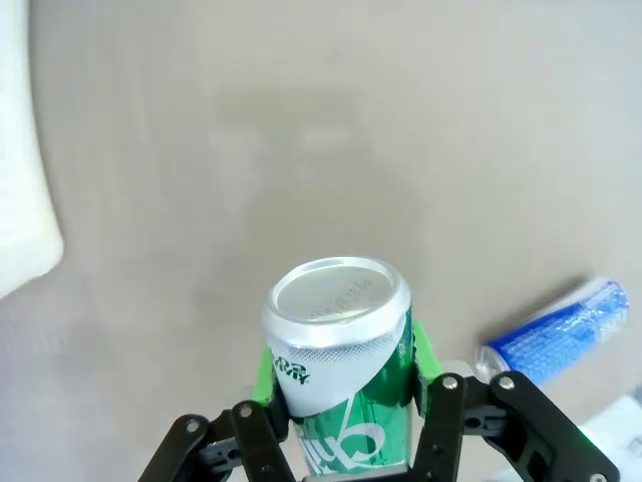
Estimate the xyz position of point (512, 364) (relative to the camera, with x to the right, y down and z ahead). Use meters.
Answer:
(0.129, 0.074, 0.226)

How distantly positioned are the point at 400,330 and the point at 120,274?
0.592 ft

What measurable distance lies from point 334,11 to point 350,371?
7.62 inches

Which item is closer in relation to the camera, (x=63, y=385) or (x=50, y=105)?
(x=50, y=105)

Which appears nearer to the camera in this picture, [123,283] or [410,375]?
[410,375]

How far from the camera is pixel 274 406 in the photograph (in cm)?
11.1

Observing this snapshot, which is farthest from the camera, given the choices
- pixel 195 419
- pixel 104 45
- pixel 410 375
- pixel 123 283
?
pixel 123 283

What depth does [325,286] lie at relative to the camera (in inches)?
4.77

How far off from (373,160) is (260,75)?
0.08 m

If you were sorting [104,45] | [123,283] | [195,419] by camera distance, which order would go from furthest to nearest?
[123,283] → [104,45] → [195,419]

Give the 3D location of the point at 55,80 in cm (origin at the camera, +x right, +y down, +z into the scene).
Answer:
(-16.9, -11.0, 15.9)

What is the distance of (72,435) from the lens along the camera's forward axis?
0.23 m

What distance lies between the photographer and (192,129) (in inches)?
7.35

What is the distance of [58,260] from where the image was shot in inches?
7.52

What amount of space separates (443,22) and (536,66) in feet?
0.26

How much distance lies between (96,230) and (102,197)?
0.02 meters

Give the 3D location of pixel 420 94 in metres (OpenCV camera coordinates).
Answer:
(0.057, -0.101, 0.203)

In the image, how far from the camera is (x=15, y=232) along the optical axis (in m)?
0.18

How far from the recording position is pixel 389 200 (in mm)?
221

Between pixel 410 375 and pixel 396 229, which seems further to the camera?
pixel 396 229

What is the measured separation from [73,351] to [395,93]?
28.0cm

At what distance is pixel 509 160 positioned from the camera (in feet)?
0.74

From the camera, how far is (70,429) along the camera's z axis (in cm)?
22.7
